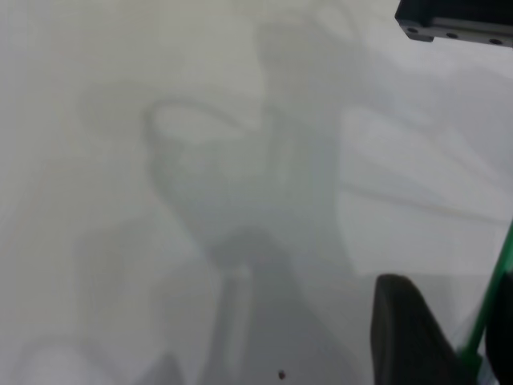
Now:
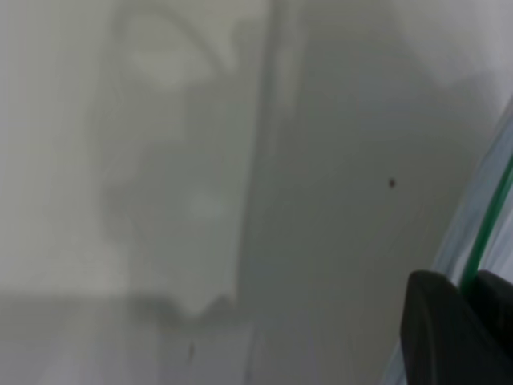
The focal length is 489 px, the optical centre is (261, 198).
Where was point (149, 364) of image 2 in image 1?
out of view
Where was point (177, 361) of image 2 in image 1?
out of view
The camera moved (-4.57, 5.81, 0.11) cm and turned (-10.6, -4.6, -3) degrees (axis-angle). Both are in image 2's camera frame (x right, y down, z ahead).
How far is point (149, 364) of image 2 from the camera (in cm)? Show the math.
In image 1: out of view, so can't triangulate
Depth ≈ 20.8 cm
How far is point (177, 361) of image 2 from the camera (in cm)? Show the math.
In image 1: out of view, so can't triangulate
Depth ≈ 21.2 cm
